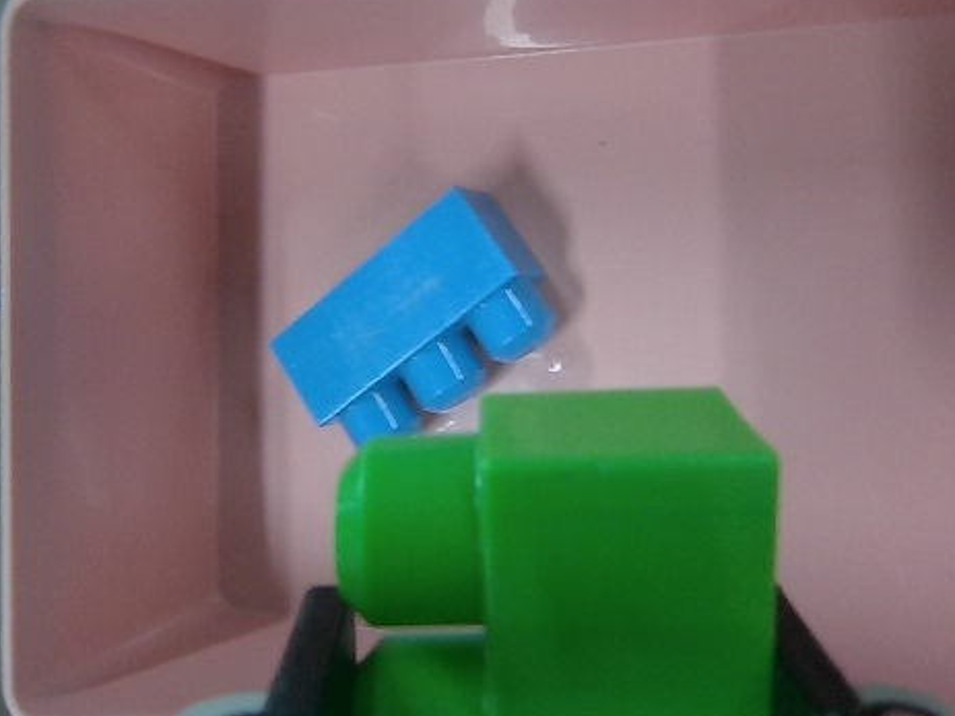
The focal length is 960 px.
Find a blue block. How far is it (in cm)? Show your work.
Pixel: (390, 345)
Endpoints: (307, 404), (525, 245)
Apparent size = sqrt((525 - 307)^2 + (404 - 245)^2) = 270 px
Physical size: about 9.7 cm
Distance = focal length * physical size / apparent size = 960 * 9.7 / 270 = 34.5 cm
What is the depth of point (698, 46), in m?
0.328
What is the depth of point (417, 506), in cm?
13.2
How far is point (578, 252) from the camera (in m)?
0.345
